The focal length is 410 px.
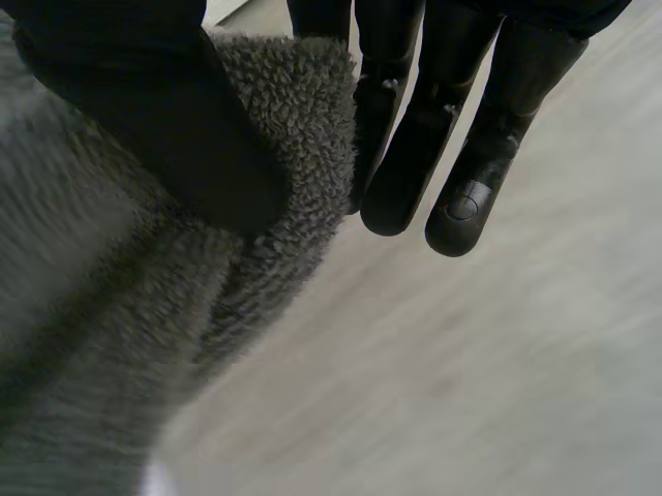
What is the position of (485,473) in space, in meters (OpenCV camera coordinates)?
(0.192, 0.279, 0.491)

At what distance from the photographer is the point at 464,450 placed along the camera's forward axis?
50.3 cm

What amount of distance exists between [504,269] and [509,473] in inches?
10.02

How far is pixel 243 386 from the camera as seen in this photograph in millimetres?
588

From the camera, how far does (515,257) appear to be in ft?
1.84

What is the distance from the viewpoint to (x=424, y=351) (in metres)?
0.55

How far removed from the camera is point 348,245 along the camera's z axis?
0.62m

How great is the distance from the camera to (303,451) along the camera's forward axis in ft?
1.78

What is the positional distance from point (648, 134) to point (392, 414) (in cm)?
53.0

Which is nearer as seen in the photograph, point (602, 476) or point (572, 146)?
point (602, 476)

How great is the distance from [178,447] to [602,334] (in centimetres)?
59.3

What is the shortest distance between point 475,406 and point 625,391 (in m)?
0.17

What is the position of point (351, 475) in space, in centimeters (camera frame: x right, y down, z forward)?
(3.1, 29.9, 52.2)

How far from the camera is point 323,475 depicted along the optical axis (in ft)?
1.74

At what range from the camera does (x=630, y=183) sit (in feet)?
1.82

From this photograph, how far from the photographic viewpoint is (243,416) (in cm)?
57.5

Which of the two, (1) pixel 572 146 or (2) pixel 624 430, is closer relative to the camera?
(2) pixel 624 430

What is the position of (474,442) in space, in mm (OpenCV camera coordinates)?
(183, 247, 504)

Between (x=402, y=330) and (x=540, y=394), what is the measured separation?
7.29 inches

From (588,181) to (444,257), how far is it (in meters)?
0.23
